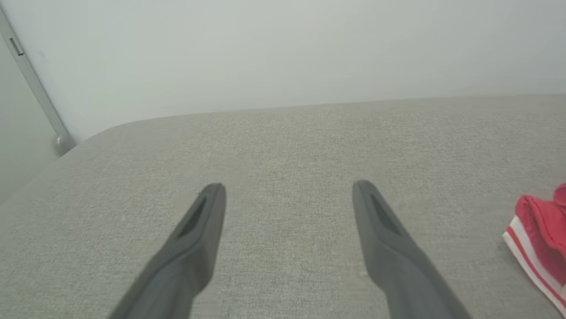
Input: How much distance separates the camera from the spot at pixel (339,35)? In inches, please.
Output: About 23.5 inches from the camera.
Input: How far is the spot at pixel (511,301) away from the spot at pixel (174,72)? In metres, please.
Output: roughly 0.680 metres
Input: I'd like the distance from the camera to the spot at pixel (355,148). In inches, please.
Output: Depth: 13.5 inches.
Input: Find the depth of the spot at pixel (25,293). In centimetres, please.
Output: The camera is 24.5 centimetres from the spot at pixel (25,293).
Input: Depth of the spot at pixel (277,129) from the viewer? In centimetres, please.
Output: About 41.4 centimetres.
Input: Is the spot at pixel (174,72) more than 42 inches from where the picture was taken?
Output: no
